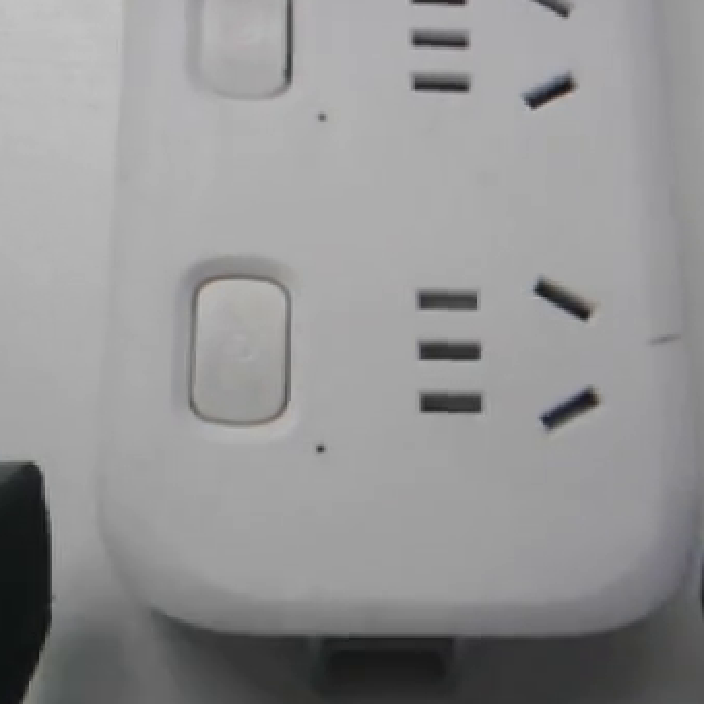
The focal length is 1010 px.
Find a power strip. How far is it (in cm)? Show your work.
Position in the image: (397, 382)
Endpoints: (116, 245), (674, 245)
Size in the image = 674 - 116 = 558 px
Physical size: about 7.1 cm
Depth = focal length * physical size / size in the image = 1010 * 7.1 / 558 = 12.9 cm
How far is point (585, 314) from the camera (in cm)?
12.6
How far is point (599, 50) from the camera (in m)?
0.138
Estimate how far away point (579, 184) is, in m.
0.132
